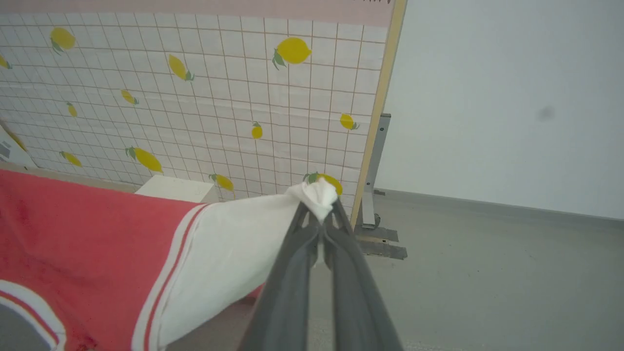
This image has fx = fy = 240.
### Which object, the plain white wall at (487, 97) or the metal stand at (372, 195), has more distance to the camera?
the metal stand

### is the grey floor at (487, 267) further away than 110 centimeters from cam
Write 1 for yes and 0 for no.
0

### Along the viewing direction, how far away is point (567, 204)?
82.9 centimeters

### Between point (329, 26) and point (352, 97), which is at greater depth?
point (352, 97)

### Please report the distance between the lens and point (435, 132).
75.0 centimeters

